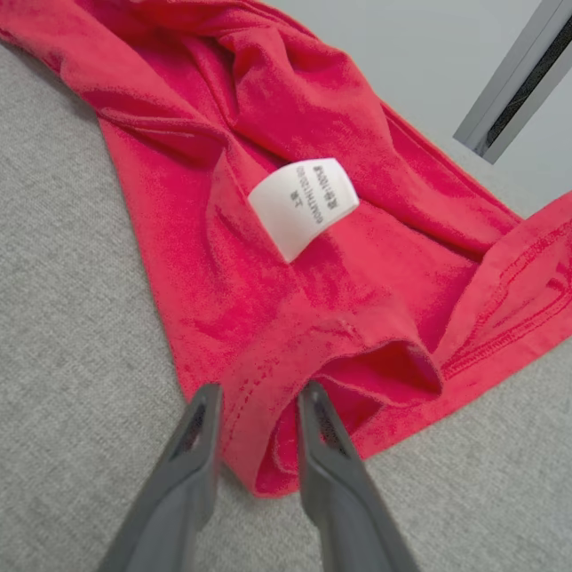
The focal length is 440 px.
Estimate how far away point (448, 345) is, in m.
0.16
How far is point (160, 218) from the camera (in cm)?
15.2
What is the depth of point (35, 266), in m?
0.14
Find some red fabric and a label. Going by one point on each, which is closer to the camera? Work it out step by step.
Red fabric: at (440, 287), depth ≈ 17.3 cm
Label: at (301, 201), depth ≈ 12.9 cm
Comparison: 12.9 < 17.3
Closer: label
